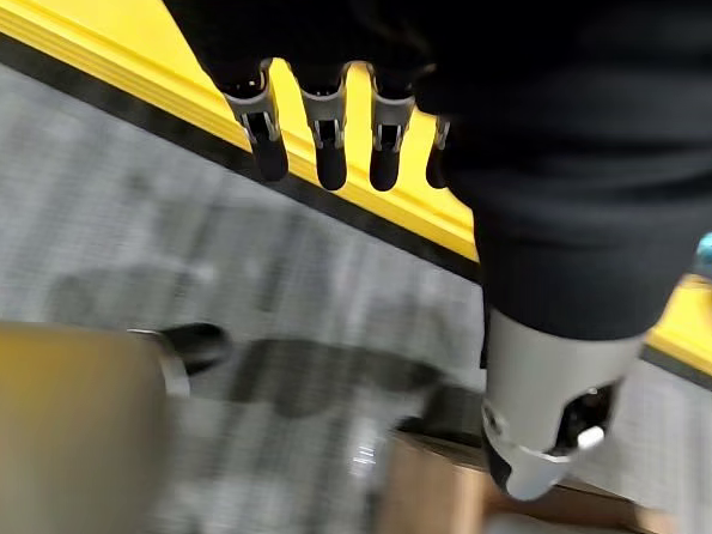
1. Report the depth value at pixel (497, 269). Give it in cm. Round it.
It's roughly 8 centimetres from the lens.
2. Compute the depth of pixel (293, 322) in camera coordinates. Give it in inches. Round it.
Depth: 22 inches.
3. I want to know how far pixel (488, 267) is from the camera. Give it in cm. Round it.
Pixel (488, 267) sits about 9 centimetres away.
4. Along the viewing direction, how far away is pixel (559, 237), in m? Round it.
About 0.07 metres from the camera.
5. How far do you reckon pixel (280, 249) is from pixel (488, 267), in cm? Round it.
Straight line: 50 centimetres.
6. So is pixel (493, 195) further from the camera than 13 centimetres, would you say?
No
